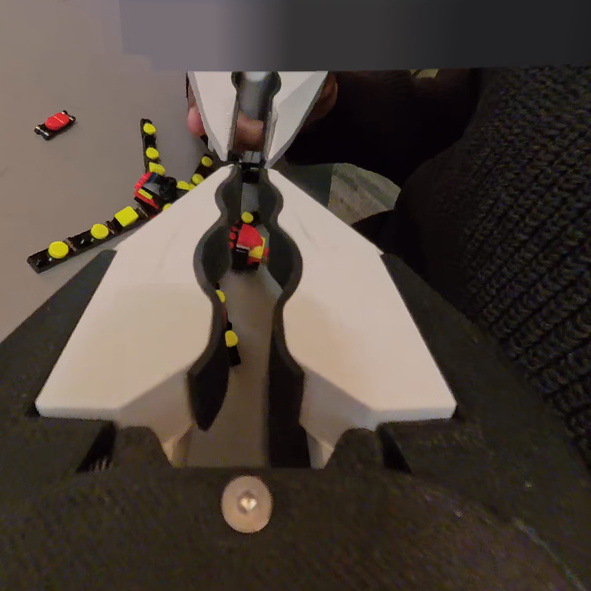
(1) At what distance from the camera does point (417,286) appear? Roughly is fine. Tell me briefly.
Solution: Point (417,286) sits about 9 cm away.
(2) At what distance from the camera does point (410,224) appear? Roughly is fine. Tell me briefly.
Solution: Point (410,224) sits about 25 cm away.
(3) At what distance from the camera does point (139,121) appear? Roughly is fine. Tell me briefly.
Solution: Point (139,121) sits about 28 cm away.
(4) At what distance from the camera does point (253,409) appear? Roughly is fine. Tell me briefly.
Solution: Point (253,409) sits about 23 cm away.
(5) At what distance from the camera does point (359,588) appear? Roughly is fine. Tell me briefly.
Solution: Point (359,588) sits about 5 cm away.
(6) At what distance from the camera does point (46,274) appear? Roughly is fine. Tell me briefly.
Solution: Point (46,274) sits about 18 cm away.
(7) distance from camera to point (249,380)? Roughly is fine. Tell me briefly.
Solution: It's 23 cm away.
